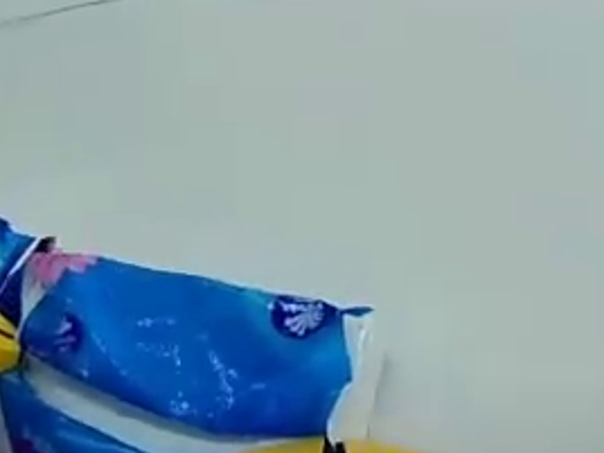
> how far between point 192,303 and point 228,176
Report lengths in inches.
3.7
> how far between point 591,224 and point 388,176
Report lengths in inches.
3.6
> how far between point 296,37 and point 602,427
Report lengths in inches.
9.9
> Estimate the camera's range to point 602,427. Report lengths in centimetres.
13.4
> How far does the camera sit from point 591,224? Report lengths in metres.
0.173
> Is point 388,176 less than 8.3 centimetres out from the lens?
Nope.
